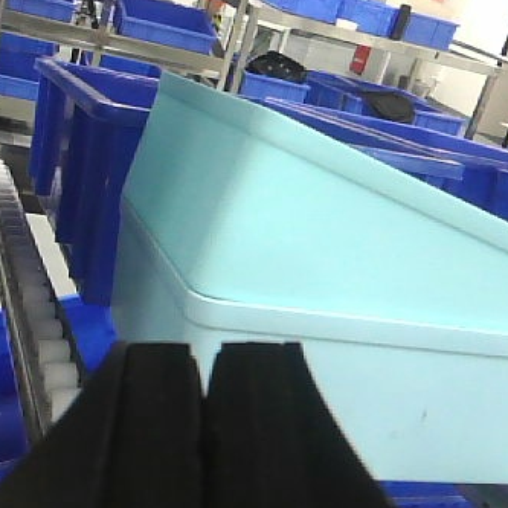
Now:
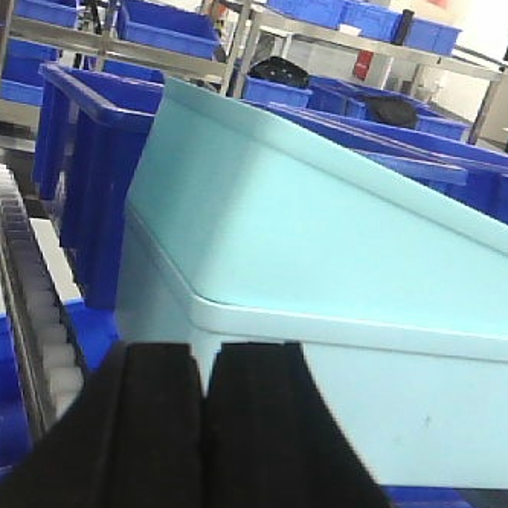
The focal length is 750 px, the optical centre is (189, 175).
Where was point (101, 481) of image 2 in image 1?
on the gripper
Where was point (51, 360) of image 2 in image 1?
[46, 356]
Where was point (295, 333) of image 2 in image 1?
[292, 329]
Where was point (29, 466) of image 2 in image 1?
on the gripper
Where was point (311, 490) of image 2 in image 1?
on the gripper
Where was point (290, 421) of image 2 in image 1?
on the gripper
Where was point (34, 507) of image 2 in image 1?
on the gripper
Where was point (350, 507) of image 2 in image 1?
on the gripper
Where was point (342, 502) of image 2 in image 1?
on the gripper
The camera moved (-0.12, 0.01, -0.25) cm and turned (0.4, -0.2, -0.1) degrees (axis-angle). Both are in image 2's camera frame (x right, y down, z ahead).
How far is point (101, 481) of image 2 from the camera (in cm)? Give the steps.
Same point in image 1: it moves with the camera, so can't triangulate
Estimated depth ≈ 8.2 cm
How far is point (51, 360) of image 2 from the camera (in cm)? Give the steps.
Same point in image 1: (46, 356)
Lens distortion: small
Without the rotation = (46, 356) rotated by (-0.4, 0.2, 0.1) degrees = (48, 361)
Shift in x = 48 − 51 = -3 px, too small to triangulate
Estimated depth ≈ 44.4 cm
